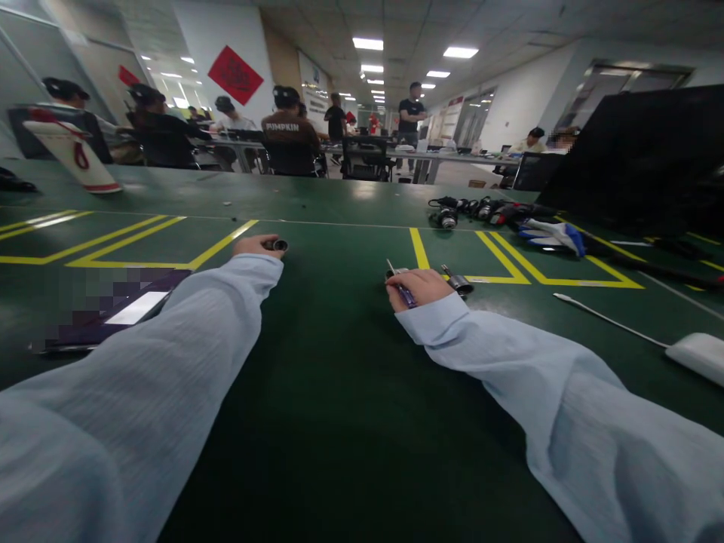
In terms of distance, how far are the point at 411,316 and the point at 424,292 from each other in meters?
0.036

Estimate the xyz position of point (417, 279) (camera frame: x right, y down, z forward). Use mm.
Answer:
(64, 13, 263)

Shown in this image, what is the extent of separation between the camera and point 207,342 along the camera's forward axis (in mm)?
230

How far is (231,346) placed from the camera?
0.242 meters

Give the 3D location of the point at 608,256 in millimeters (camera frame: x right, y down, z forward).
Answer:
(564, -45, 487)

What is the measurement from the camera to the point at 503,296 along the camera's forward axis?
1.174 ft

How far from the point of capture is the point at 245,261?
325 millimetres

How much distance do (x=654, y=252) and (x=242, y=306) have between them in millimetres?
886

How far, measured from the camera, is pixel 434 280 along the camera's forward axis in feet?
0.873

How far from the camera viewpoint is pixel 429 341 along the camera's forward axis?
0.779 feet

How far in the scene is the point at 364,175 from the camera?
2454mm

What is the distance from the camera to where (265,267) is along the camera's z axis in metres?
0.333

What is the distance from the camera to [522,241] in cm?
54.2

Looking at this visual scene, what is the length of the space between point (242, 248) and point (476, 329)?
1.153ft

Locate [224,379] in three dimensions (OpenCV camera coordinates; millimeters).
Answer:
(-121, 128, 221)
